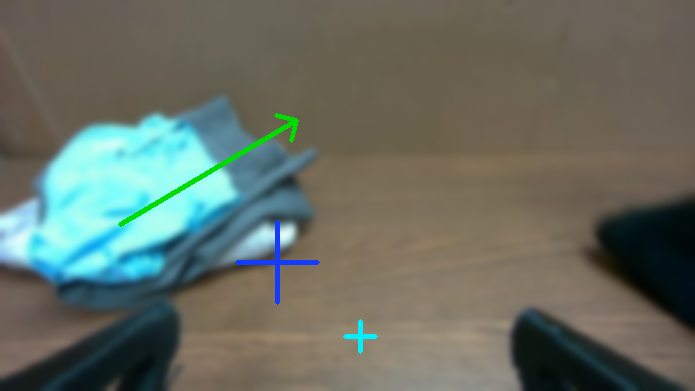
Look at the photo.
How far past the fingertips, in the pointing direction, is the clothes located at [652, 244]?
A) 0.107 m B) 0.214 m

B

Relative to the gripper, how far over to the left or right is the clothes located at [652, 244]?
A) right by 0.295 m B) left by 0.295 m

A

